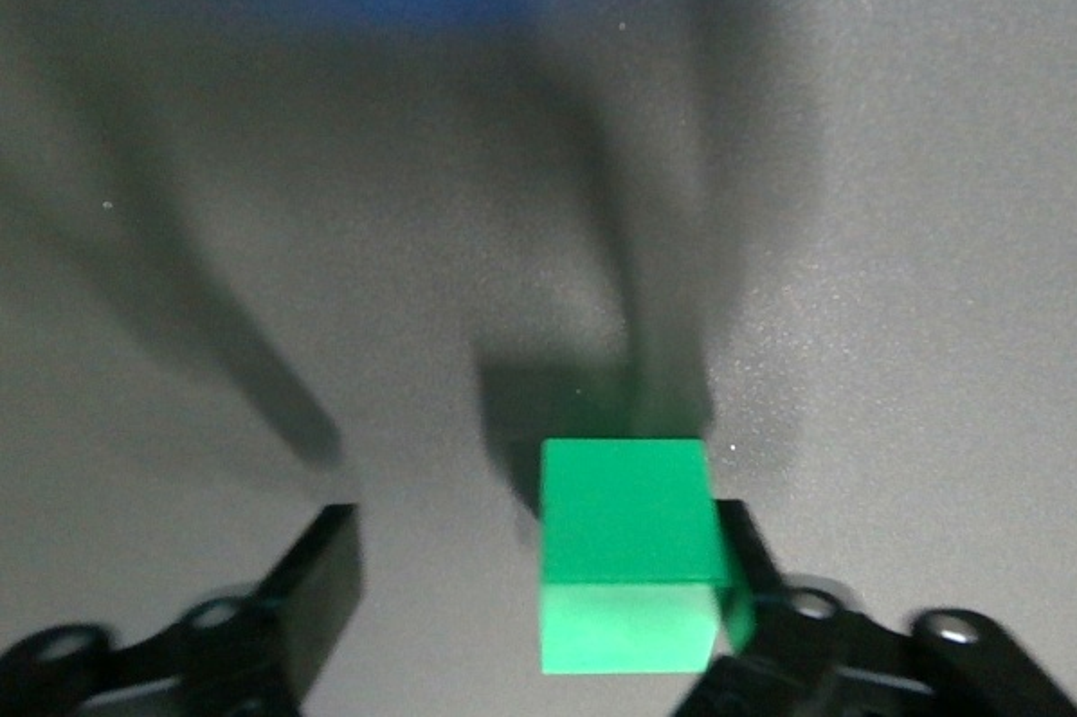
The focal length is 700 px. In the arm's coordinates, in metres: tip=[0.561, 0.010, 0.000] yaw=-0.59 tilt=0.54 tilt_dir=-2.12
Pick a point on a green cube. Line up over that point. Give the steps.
Green cube: pixel (634, 568)
Spot straight below the gripper: (538, 532)
Gap right in the image ≈ 0.020 m
Gap up in the image ≈ 0.031 m, ignoring height (the point only appears below the landing spot because of the viewpoint)
Image right, in the arm's axes = (cos(yaw), sin(yaw)) = (cos(-0.59), sin(-0.59)) = (0.831, -0.556)
Image up, in the arm's axes = (-sin(yaw), cos(yaw)) = (0.556, 0.831)
Move = gap right × image right + gap up × image up = 0.020 × (0.831, -0.556) + 0.031 × (0.556, 0.831) = (0.034, 0.015) m
Target = tip + move = (0.561, 0.010) + (0.034, 0.015) = (0.595, 0.025) m
Distance to move = √(0.034² + 0.015²) = 0.037 m
Lined up to begin with (within 0.02 m)? 0.037 ≥ 0.02, so no
